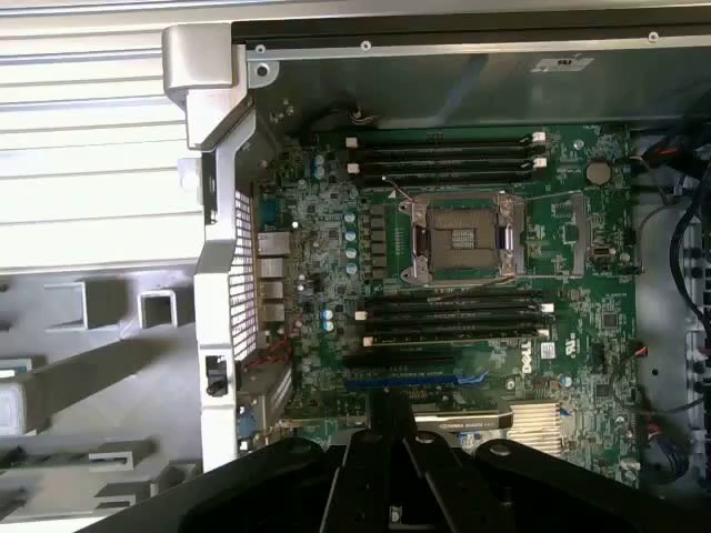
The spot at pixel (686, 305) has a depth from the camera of 15 inches.
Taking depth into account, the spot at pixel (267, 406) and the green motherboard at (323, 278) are 5 inches apart.
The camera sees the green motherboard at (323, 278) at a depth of 14 inches.
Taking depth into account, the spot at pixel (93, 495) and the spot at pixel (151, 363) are 5 inches apart.
